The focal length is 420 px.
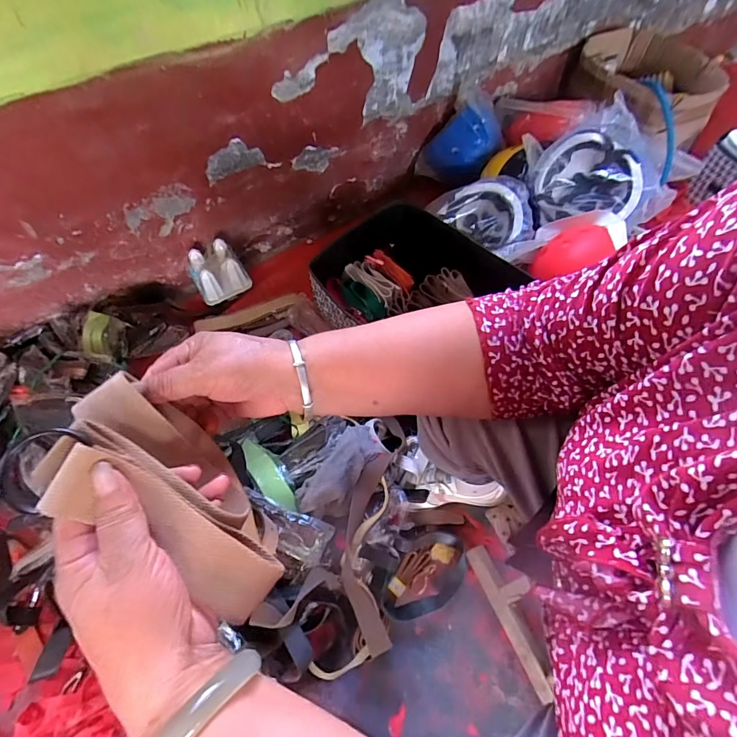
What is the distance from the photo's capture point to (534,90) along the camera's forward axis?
4.026 ft

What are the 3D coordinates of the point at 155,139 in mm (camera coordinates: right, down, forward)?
(-420, -452, 804)

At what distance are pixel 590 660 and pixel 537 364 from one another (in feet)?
0.626

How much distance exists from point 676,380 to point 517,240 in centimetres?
81.0

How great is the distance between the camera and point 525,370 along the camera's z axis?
13.26 inches

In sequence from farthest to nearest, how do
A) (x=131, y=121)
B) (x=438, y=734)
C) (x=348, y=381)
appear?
1. (x=131, y=121)
2. (x=438, y=734)
3. (x=348, y=381)

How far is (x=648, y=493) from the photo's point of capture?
0.220m

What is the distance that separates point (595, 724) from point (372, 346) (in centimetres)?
25.3

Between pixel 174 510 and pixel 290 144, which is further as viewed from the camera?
pixel 290 144

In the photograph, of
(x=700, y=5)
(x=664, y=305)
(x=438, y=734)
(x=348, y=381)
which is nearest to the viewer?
(x=664, y=305)

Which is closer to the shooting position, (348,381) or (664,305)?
(664,305)

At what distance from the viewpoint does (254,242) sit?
1107mm

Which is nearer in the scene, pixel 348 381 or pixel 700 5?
pixel 348 381

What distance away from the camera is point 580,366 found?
300 millimetres

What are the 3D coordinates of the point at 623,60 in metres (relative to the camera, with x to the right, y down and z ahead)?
(0.774, -0.938, 1.253)

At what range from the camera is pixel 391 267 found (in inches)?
39.45

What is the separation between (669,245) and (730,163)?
49.17 inches

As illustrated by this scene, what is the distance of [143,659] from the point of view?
0.675 feet

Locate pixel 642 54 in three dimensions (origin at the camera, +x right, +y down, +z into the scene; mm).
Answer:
(838, -964, 1266)

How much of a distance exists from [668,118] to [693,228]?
1.137 meters

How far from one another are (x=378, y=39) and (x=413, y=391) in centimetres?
93.5

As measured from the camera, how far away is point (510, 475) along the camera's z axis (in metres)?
0.437

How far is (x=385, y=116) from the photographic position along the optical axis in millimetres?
1042
